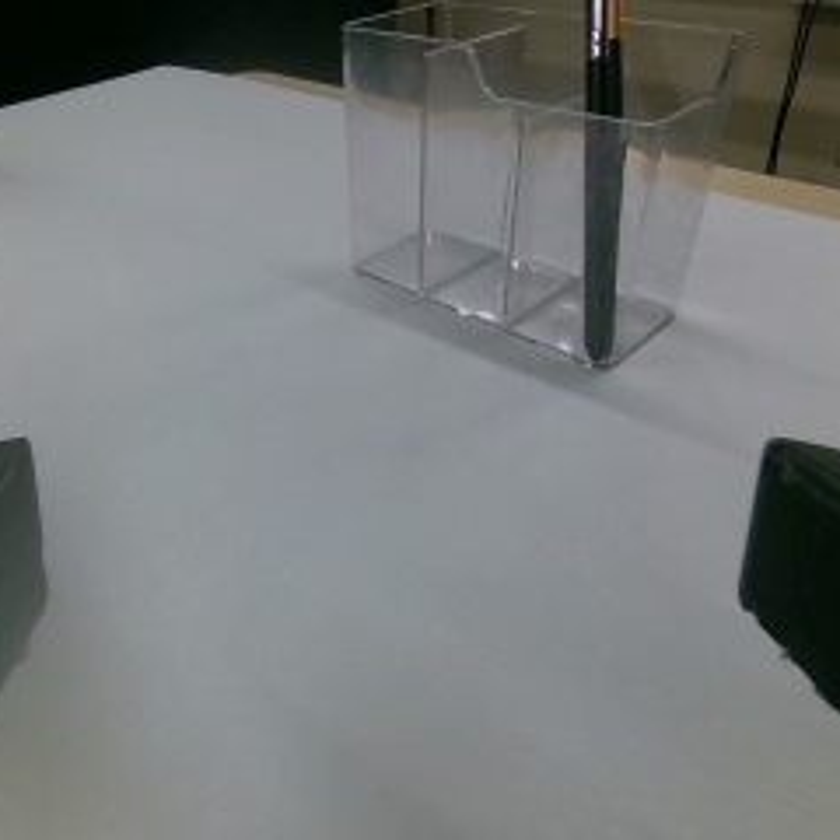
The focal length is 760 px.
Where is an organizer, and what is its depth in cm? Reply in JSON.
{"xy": [470, 131], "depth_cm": 25.6}
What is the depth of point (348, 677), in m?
0.17
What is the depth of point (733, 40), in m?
0.24
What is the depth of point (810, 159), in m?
1.31
